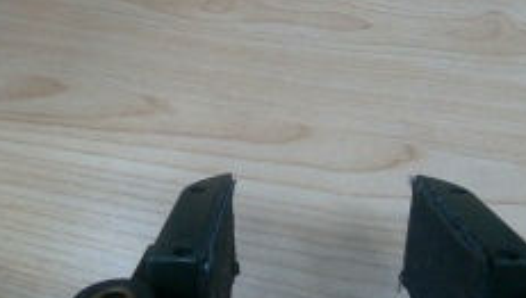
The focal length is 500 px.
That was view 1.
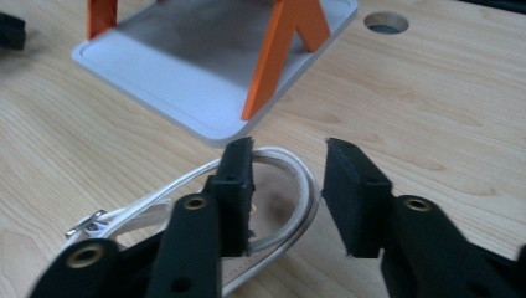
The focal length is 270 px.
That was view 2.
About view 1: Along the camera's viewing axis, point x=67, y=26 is 8 inches out.
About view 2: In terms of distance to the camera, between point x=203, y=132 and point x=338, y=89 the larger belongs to point x=338, y=89.
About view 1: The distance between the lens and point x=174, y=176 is 6 inches.
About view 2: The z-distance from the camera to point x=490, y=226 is 7 inches.
